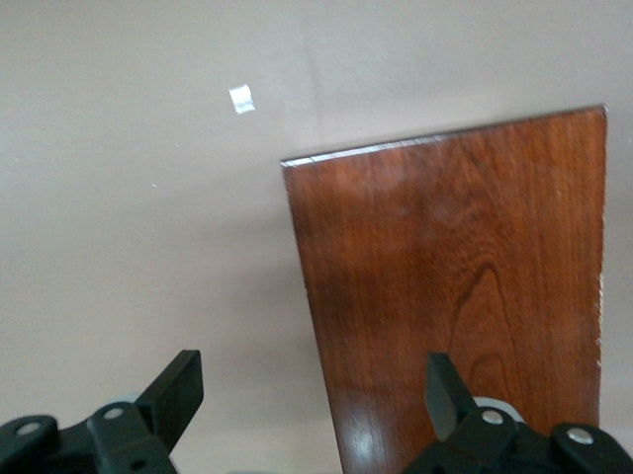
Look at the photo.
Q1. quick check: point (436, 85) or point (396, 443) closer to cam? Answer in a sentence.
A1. That would be point (396, 443).

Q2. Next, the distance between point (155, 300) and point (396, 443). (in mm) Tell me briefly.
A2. About 378 millimetres apart.

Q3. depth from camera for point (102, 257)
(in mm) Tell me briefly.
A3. Looks like 536 millimetres.

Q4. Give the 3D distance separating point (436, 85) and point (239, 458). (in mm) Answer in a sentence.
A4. It comes to 639 millimetres.

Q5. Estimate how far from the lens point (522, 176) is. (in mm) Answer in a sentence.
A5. It's 304 millimetres away.

